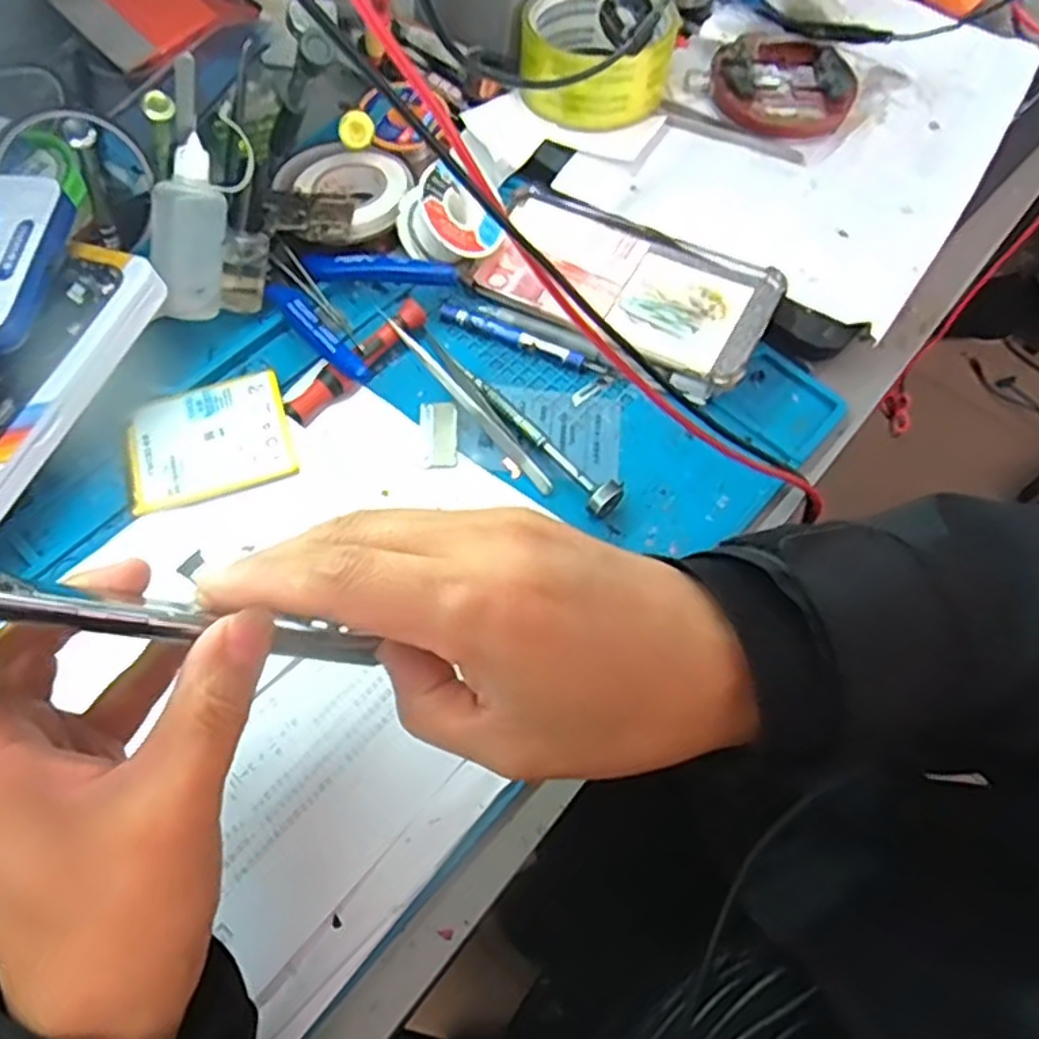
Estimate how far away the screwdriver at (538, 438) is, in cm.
40.8
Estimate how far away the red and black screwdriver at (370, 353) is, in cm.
41.5
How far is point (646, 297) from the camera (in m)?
0.432
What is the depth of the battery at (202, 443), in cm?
39.4
